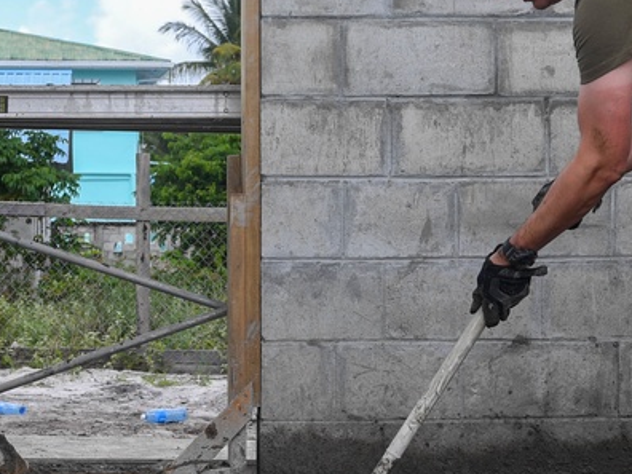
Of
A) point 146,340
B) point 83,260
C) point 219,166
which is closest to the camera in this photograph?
point 146,340

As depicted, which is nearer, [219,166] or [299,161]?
[299,161]

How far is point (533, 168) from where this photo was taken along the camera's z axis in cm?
368

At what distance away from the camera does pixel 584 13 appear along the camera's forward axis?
2.68 meters

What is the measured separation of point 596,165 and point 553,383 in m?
1.19

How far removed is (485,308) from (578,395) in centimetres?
93

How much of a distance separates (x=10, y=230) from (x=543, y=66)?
224 inches

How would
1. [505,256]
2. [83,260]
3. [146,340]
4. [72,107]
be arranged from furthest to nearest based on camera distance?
[72,107]
[83,260]
[146,340]
[505,256]

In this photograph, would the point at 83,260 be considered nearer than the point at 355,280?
No

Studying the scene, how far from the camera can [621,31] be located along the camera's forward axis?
2.64m

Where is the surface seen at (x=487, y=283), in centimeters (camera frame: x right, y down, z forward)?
(40, 11, 289)

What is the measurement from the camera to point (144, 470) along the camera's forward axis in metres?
3.71

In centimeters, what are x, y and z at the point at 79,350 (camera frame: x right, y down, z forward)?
(-156, 75, 802)

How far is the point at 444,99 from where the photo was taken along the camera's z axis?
3.68 metres

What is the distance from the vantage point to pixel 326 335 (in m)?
3.65

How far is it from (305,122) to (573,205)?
113 cm

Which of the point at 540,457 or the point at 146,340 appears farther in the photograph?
the point at 146,340

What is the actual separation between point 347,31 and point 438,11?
281mm

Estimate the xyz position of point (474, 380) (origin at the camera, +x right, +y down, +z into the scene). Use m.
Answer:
(0.47, 0.43, 3.67)

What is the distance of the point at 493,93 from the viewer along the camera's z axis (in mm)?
3693

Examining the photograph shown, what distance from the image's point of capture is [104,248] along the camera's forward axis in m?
10.7

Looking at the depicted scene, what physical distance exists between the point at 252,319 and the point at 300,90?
699mm

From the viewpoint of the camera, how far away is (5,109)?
243 inches
